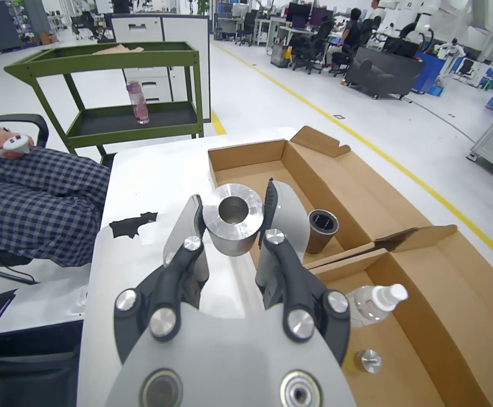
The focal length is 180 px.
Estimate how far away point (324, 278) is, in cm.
28.4
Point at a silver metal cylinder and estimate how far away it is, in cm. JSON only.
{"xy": [233, 209], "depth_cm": 12.3}
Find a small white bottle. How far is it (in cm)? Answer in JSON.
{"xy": [370, 304], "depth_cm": 18.8}
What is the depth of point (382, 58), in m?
2.563
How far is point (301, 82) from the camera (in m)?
3.206
